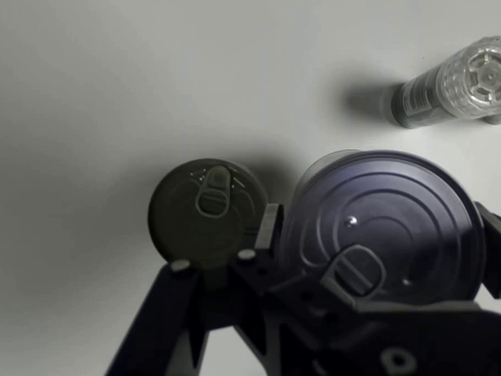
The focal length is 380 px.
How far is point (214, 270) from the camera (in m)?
0.118
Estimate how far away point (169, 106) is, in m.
0.334
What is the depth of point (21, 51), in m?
0.324
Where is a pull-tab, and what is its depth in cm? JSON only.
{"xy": [356, 274], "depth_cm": 14.7}
